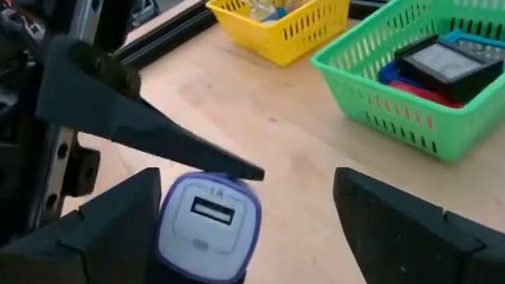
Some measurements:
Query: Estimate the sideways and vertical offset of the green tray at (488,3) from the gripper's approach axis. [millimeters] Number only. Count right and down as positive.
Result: 199, -51
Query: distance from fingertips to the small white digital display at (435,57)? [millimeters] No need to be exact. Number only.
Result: 211
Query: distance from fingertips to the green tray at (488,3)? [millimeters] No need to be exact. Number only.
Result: 273
